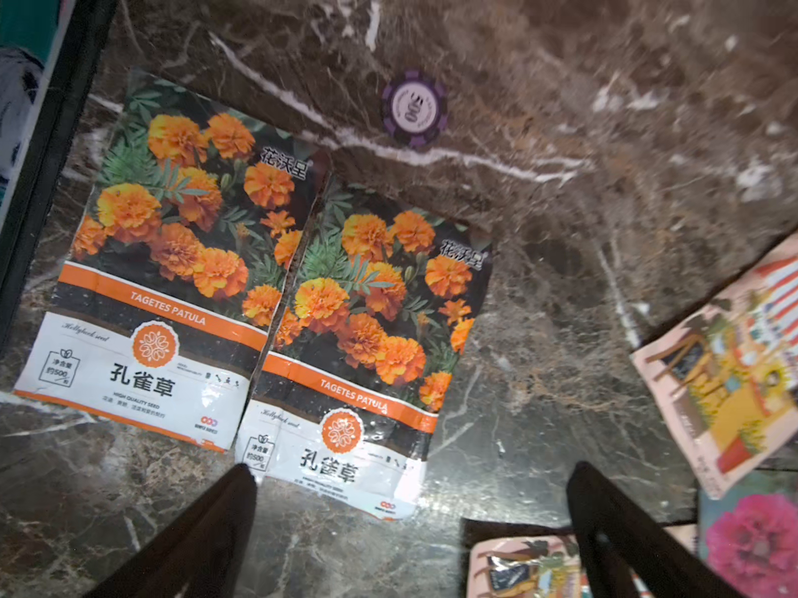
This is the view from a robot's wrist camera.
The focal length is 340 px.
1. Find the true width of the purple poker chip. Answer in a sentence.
The real width of the purple poker chip is roughly 1.5 inches.
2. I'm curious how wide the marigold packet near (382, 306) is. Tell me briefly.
The marigold packet near (382, 306) measures 4.1 inches across.
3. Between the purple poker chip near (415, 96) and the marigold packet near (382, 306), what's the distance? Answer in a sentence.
In the real scene, the purple poker chip near (415, 96) and the marigold packet near (382, 306) are separated by 4.7 inches, point to point.
